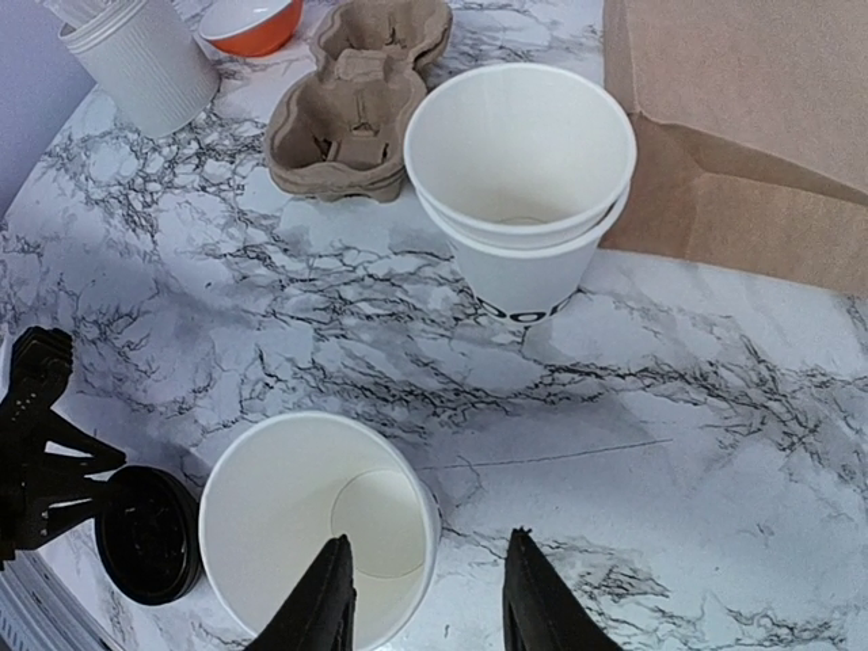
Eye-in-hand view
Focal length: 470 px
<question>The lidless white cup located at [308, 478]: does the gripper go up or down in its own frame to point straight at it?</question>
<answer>Down</answer>
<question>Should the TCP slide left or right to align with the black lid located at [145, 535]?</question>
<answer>Left</answer>
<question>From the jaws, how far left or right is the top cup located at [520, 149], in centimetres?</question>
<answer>Right by 4.6 centimetres</answer>
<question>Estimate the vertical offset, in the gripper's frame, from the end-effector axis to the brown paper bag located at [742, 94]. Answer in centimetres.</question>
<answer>Up by 11.2 centimetres</answer>
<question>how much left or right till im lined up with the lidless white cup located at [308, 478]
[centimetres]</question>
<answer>Left by 5.4 centimetres</answer>
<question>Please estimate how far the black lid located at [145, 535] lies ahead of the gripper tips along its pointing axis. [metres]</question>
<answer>0.098 metres</answer>
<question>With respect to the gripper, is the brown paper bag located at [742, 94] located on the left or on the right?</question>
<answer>Right</answer>
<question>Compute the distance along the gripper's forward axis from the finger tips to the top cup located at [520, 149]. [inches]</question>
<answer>6.4 inches</answer>
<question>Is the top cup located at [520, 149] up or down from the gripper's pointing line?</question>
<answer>Up</answer>
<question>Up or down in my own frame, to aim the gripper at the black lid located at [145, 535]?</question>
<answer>Down</answer>
